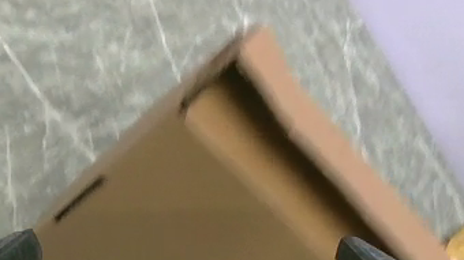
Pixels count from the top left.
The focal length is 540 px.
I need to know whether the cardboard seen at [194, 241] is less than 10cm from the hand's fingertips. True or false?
true
